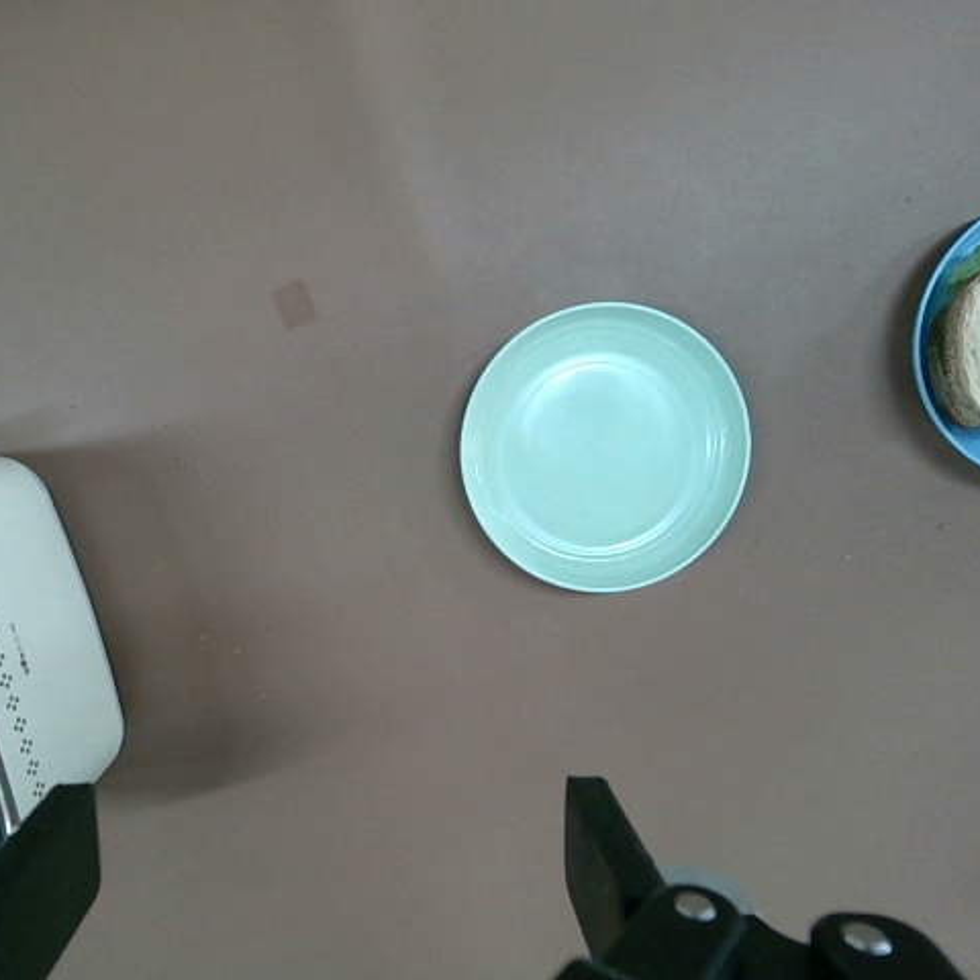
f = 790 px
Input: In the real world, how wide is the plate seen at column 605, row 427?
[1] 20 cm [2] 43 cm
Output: [1] 20 cm
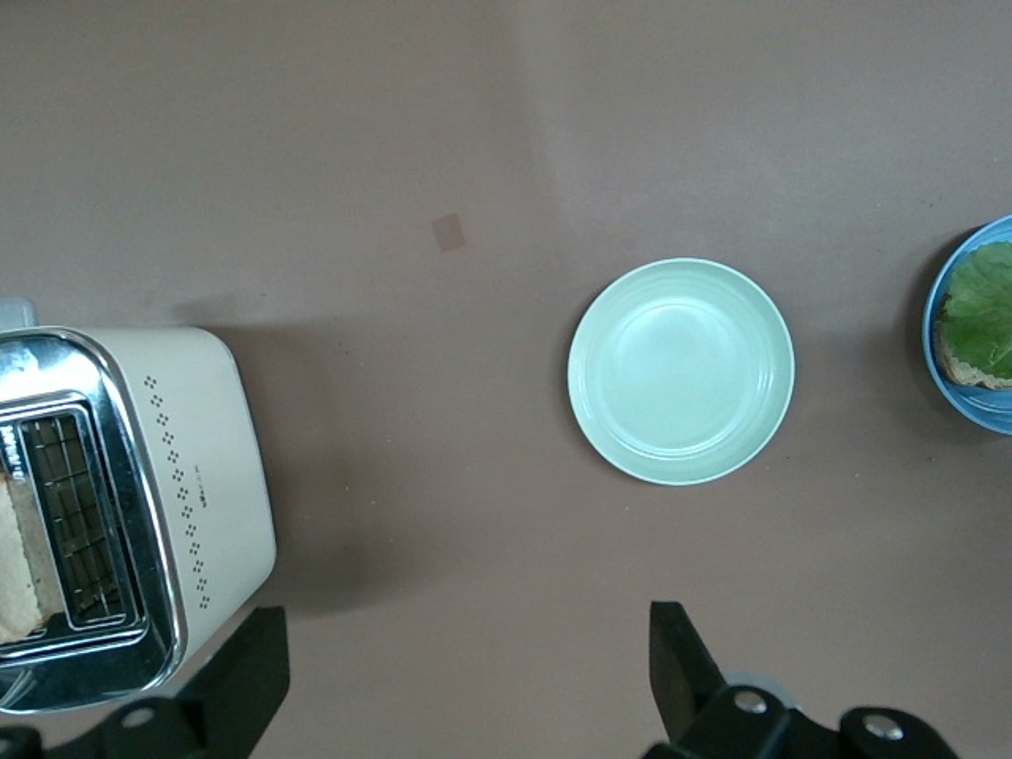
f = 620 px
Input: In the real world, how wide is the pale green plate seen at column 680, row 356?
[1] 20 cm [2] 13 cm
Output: [1] 20 cm
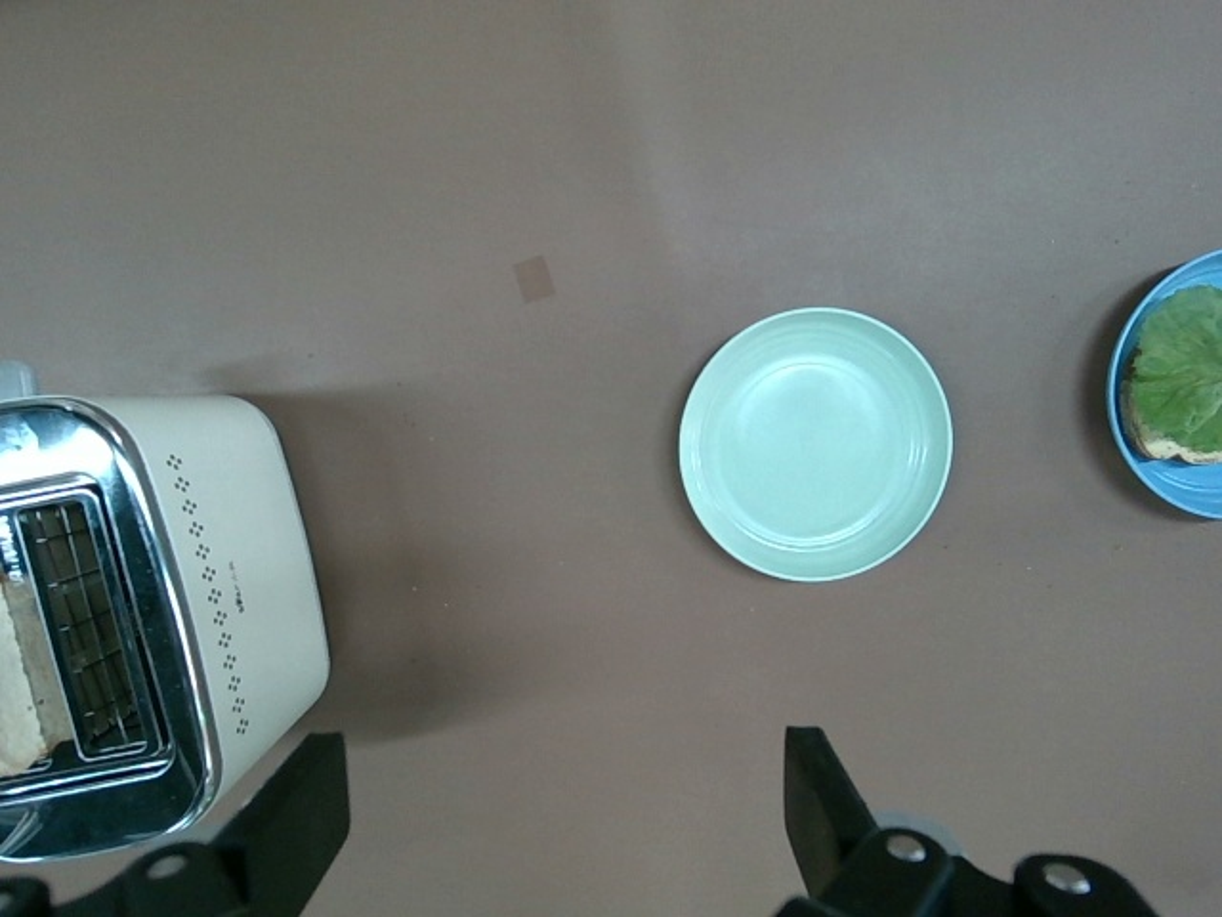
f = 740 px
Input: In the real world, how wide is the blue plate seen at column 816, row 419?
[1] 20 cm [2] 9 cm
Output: [1] 20 cm
